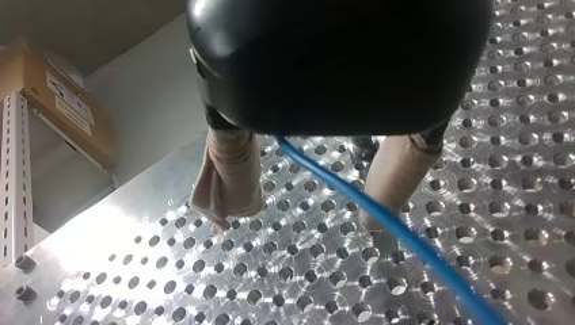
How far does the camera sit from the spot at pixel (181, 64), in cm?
186.4
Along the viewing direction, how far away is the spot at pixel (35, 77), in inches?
53.5
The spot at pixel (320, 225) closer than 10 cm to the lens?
No.
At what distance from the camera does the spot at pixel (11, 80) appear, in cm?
127.3
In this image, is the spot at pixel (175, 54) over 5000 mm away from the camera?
No.
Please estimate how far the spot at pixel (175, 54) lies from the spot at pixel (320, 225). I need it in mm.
1903
